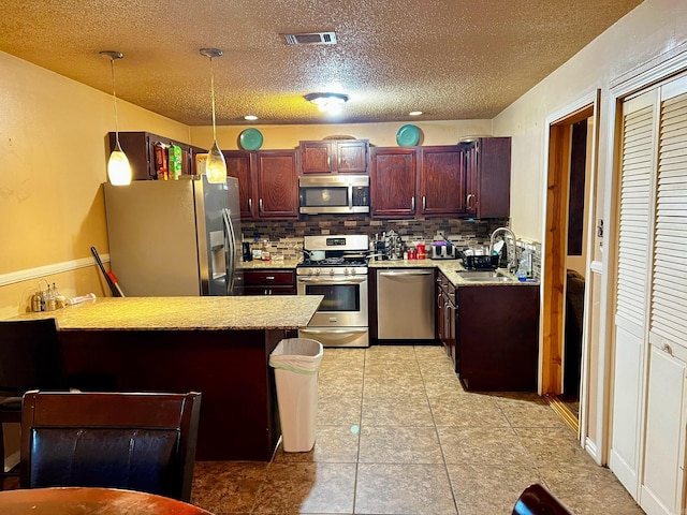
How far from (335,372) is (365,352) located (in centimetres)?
64

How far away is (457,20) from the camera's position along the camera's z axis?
2242 millimetres

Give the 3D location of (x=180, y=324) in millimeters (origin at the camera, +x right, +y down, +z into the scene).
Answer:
(-862, 356, 2420)

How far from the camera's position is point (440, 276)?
14.5 feet

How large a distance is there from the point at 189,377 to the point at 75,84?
219 cm

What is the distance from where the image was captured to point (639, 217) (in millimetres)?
2150

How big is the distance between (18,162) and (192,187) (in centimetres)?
110

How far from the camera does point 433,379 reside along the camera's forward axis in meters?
3.85

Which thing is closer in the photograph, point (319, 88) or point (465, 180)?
point (319, 88)

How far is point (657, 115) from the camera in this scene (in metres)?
2.00

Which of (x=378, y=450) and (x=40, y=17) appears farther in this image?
(x=378, y=450)

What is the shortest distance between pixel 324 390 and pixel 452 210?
2.35 m

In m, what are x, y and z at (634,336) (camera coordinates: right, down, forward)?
(1.40, 0.38, 2.19)

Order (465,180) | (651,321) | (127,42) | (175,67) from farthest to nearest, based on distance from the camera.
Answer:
(465,180)
(175,67)
(127,42)
(651,321)

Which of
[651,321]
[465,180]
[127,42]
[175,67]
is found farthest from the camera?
[465,180]

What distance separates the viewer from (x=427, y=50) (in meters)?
2.68

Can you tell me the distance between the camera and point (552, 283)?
3.36 metres

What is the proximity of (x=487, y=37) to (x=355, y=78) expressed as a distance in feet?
3.48

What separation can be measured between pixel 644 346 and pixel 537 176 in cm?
180

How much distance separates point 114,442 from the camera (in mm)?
1265

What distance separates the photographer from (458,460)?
103 inches

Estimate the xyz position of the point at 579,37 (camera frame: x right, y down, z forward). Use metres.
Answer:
(1.28, -1.20, 2.49)

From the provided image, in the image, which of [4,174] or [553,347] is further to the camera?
[553,347]
